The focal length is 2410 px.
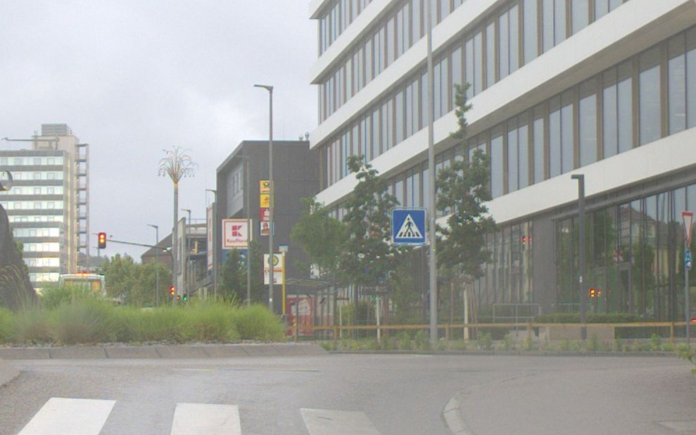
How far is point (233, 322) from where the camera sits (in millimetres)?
34412

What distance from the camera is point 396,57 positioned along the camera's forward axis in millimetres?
52500

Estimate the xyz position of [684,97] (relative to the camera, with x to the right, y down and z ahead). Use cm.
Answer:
(169, -60, 1220)

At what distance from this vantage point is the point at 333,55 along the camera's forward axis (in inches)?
2081

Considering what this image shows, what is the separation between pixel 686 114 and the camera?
39.6 feet

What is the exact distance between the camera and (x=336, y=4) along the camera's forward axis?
52664 mm

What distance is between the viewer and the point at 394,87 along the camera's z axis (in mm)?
52947

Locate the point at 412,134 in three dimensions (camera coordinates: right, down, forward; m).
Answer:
(1.41, -1.80, 52.92)

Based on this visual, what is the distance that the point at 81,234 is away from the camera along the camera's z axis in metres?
9.80

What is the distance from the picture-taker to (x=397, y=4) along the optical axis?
172 feet

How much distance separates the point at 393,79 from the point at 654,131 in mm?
40941

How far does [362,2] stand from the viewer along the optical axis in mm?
53191

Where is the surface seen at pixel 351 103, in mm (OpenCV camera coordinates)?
(74, -2465, 52760)
